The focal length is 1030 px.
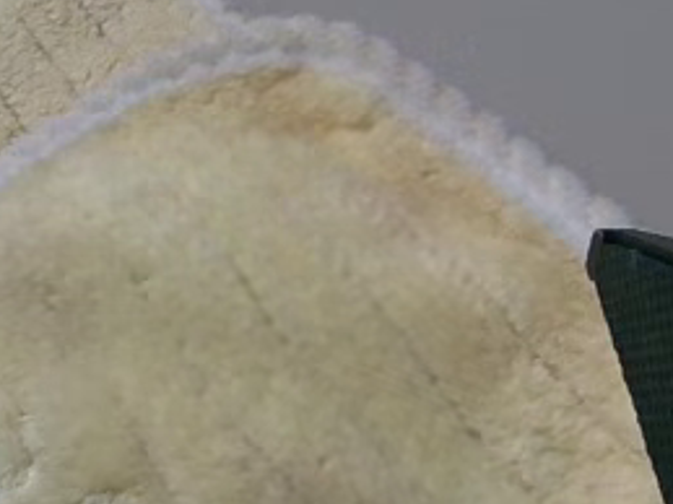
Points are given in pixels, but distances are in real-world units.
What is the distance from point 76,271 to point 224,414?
0.03m

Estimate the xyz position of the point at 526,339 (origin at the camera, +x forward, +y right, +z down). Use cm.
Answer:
(14.5, 2.5, 1.1)

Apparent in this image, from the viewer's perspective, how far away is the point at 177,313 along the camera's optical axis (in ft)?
0.49

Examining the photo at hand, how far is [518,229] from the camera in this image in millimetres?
161

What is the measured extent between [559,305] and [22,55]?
0.378 ft

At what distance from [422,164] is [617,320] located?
0.07 m

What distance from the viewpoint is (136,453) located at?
136 mm

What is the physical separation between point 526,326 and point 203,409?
45 millimetres

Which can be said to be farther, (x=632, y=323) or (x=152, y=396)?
(x=152, y=396)

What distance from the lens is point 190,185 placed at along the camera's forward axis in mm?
166

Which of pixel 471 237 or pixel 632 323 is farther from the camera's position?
pixel 471 237

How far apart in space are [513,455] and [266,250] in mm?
44

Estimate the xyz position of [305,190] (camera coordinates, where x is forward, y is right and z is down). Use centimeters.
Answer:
(16.4, -0.5, -1.0)

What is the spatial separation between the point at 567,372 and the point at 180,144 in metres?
0.07

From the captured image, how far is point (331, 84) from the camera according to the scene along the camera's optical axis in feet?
0.61

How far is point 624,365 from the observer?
0.11m

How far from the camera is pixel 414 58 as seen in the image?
19.4cm

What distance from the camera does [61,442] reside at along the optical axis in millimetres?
137

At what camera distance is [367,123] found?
177 millimetres

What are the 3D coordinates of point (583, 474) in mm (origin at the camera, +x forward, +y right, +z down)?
(134, 29, 27)
